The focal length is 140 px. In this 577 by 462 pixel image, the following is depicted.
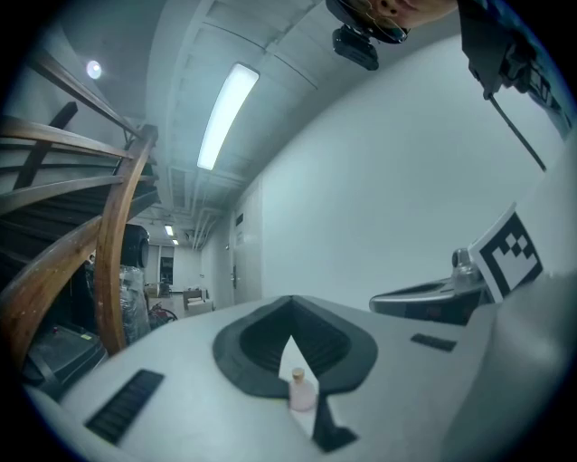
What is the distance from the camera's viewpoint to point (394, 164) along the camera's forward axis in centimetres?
45.7

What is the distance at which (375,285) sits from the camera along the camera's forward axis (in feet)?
1.587

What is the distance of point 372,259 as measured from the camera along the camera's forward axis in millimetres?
511

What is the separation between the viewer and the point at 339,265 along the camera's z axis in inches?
24.67

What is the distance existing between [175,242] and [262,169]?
3.559m

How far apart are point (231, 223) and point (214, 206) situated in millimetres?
784

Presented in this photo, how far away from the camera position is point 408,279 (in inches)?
15.36

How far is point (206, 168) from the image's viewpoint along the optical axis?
1337mm

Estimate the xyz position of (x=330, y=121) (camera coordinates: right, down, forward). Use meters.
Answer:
(0.276, -0.722, 0.739)

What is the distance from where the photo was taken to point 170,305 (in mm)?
3186

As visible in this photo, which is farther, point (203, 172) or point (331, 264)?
point (203, 172)

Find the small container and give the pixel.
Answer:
(302, 390)

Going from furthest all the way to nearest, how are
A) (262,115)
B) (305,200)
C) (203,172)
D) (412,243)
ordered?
(203,172) > (262,115) > (305,200) > (412,243)

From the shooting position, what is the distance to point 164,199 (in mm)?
1901

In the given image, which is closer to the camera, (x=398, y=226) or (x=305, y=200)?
(x=398, y=226)

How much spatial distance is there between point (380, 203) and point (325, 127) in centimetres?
65.9

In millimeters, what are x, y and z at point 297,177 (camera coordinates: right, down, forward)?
(61, -388, 941)

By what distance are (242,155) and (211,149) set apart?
55.0cm
